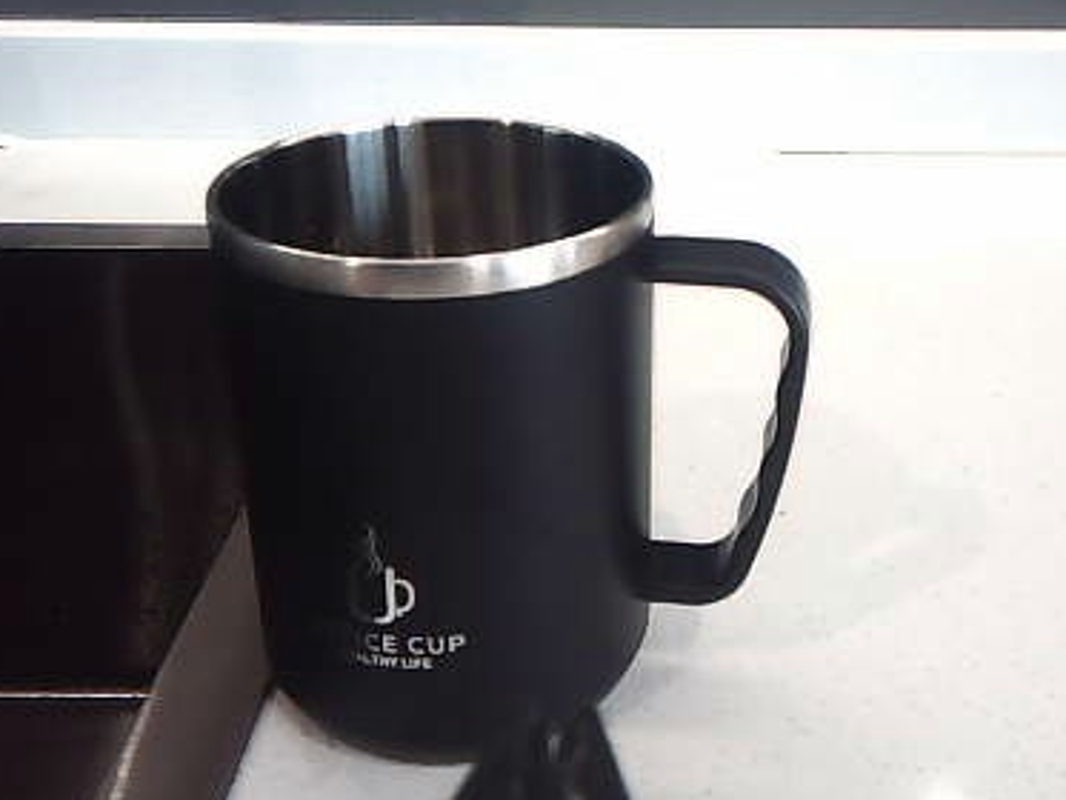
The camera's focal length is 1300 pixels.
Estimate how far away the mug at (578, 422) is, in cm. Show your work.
Real size ≈ 10.7 cm
Opposite edges: (243, 469), (804, 391)
Size in the image = √((804 − 243)² + (469 − 391)²) = 566 px
Depth = focal length × real size / size in the image = 1300 × 10.7 / 566 = 24.6 cm
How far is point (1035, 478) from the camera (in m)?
0.360
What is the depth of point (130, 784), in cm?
24.8
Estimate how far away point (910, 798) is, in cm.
25.2
